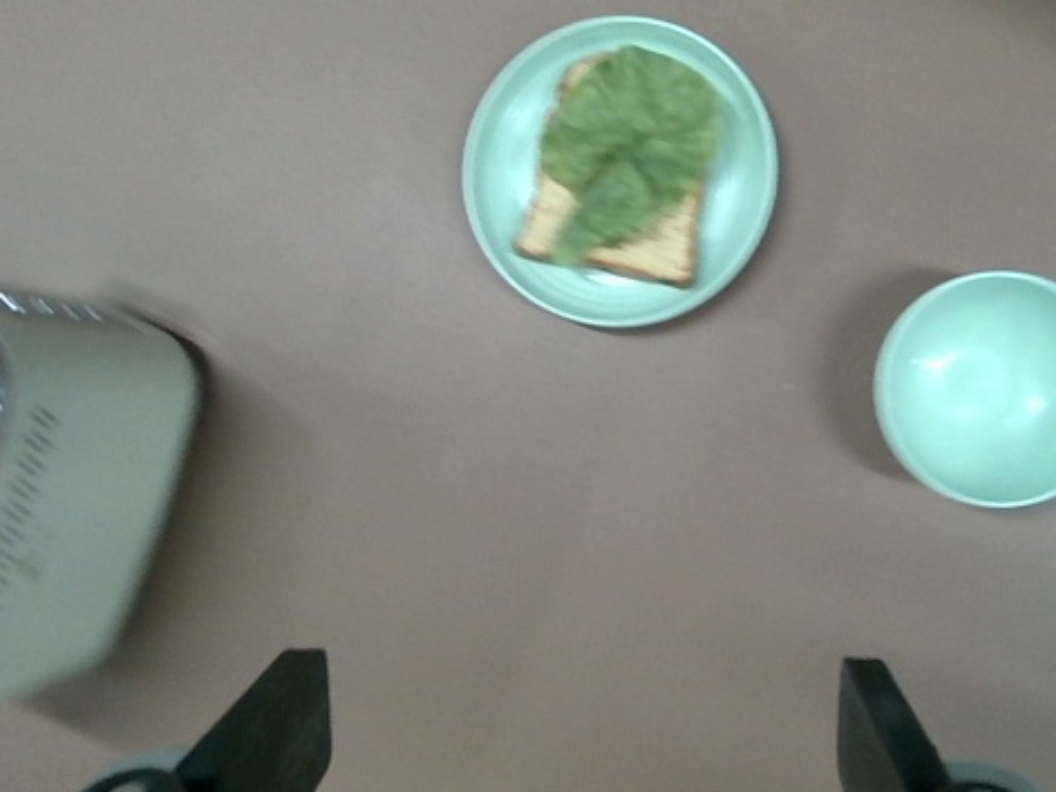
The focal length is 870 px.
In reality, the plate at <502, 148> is 201 millimeters wide.
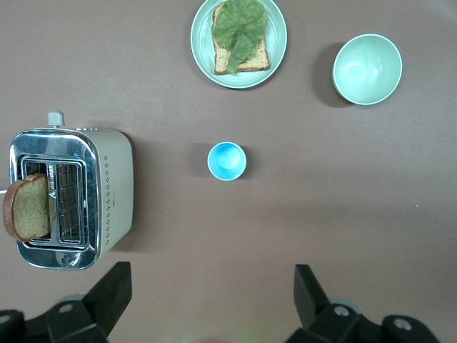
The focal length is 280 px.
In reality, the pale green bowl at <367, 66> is 132 millimeters wide.
